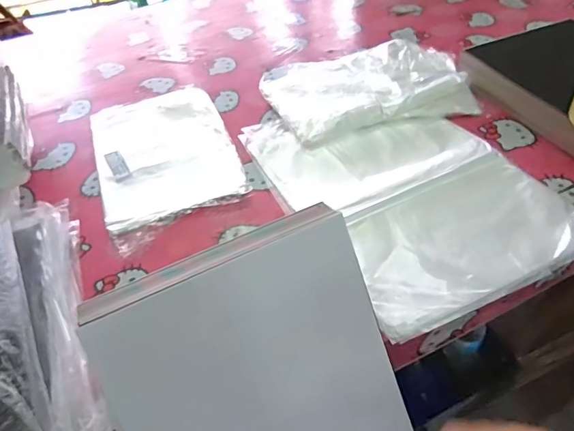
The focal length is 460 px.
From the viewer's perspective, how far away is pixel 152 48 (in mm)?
1088

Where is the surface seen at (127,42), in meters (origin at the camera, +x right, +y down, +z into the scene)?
(-0.404, -0.438, 1.164)

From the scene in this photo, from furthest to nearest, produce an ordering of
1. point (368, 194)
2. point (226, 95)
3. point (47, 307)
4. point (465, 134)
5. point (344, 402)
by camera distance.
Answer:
point (226, 95), point (465, 134), point (368, 194), point (47, 307), point (344, 402)

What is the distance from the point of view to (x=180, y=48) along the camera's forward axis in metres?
1.08

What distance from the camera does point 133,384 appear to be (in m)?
0.39

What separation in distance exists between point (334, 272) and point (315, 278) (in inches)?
0.79

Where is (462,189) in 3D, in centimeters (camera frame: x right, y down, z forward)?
(25.1, -3.7, 65.5)

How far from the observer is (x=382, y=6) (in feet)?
3.82

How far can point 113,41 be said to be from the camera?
3.822ft

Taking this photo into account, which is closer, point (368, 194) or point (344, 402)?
point (344, 402)

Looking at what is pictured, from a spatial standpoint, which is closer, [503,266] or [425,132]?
[503,266]

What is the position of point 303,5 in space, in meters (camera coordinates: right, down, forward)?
(0.043, -0.560, 1.221)

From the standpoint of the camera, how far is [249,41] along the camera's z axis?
110.0cm

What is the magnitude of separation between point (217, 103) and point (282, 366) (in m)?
0.60

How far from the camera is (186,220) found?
66.4 cm

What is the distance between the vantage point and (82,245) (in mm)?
654

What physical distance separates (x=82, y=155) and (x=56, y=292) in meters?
0.34

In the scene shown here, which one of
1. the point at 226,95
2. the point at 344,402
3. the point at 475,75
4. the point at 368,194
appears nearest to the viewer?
the point at 344,402

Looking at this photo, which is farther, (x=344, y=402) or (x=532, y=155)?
(x=532, y=155)

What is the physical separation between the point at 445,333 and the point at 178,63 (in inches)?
31.77

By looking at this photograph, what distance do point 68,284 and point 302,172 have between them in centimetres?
36.5

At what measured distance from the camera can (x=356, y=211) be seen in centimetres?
65.3

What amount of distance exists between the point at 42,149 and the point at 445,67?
30.11 inches
